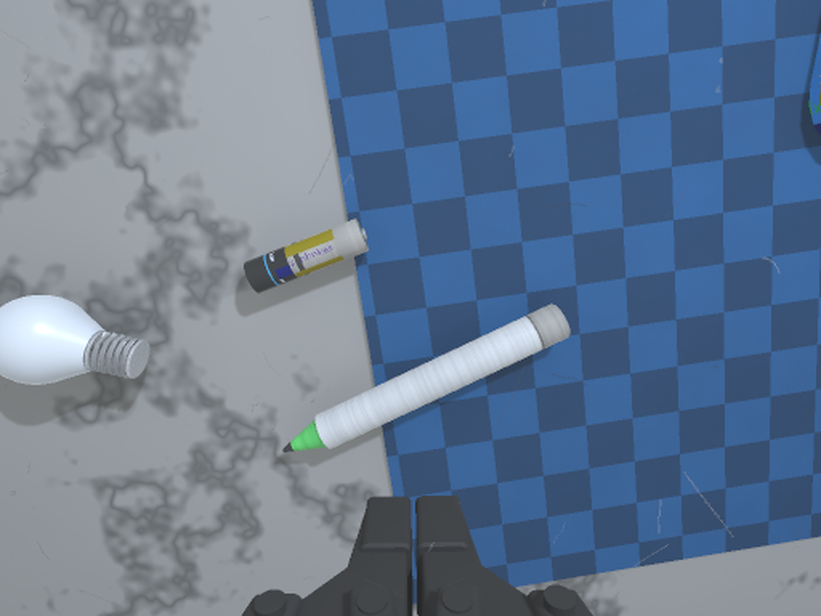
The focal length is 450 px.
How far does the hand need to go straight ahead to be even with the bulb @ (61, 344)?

7.9 centimeters.

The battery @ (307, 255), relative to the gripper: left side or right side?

Left.

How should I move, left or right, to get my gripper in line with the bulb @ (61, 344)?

Left.

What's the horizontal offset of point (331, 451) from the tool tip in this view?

3.8 centimeters to the left.

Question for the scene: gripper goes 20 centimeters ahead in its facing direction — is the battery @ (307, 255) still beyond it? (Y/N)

N.

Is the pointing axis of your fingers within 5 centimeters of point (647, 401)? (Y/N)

N.

